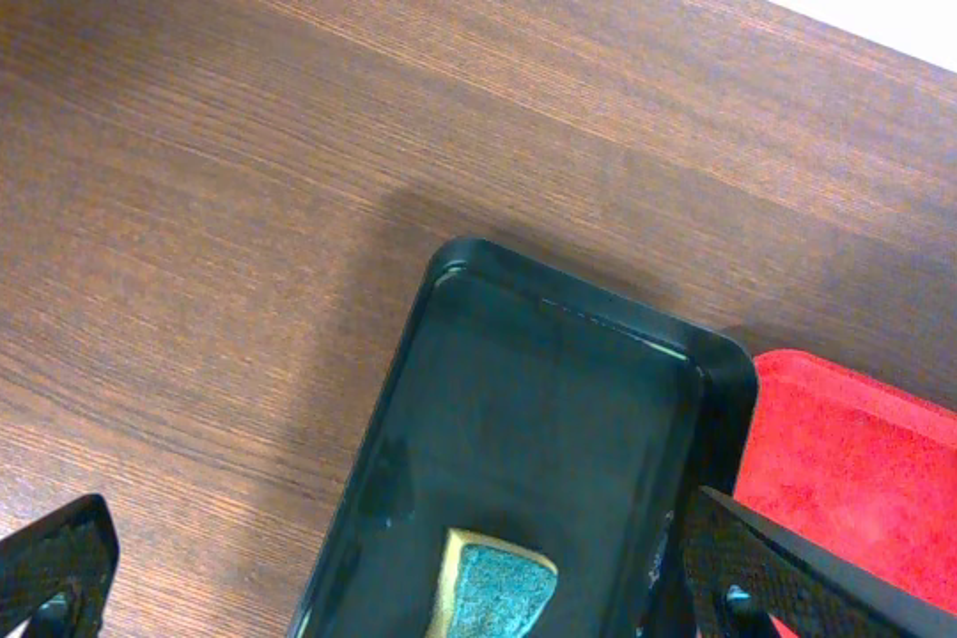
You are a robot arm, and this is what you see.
- the black tray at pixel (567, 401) L/R of the fingertips: Right.
- required lateral move for the sponge: Right.
- jaw tips to the sponge forward along the approach axis: 12.5 centimetres.
- the black tray depth along approach from fingertips: 20.7 centimetres.
- the sponge offset above or below gripper aim (wrist camera): Down 16.9 centimetres.
